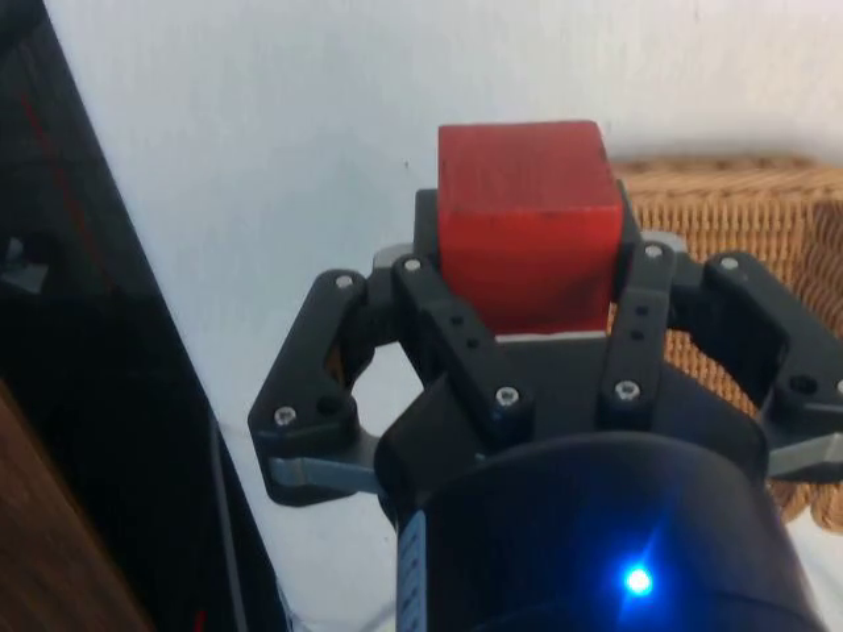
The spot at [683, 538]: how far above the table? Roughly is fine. ~13 in
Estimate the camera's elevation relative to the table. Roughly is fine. ~16 in
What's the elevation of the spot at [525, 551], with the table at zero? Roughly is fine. ~13 in
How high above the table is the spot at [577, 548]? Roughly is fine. ~13 in
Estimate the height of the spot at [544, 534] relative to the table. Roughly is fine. ~13 in
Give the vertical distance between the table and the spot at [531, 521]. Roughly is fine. ~13 in
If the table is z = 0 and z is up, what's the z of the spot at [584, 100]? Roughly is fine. ~0 in
